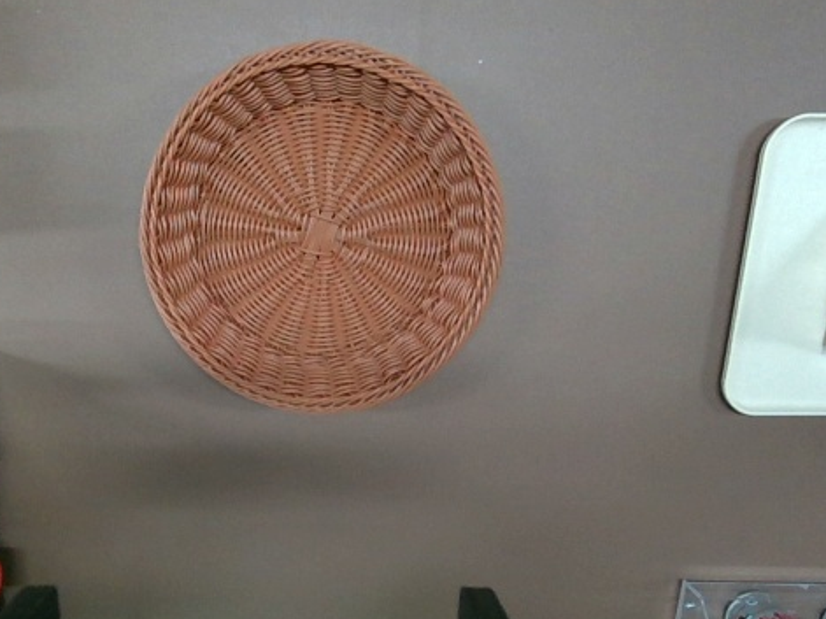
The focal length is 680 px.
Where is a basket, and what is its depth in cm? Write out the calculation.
Position in the image: (320, 232)
Opposite edges: (192, 357), (450, 99)
Size in the image = sqrt((450 - 192)^2 + (357 - 99)^2) = 365 px
True size ≈ 28.9 cm
Distance from the camera = focal length * true size / size in the image = 680 * 28.9 / 365 = 53.8 cm
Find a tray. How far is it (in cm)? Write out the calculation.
Position in the image: (779, 372)
Opposite edges: (797, 118), (797, 414)
Size in the image = 414 - 118 = 296 px
True size ≈ 26.7 cm
Distance from the camera = focal length * true size / size in the image = 680 * 26.7 / 296 = 61.3 cm
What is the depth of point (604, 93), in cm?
57.0
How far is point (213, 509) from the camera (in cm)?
67.2
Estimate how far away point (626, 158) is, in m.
0.58
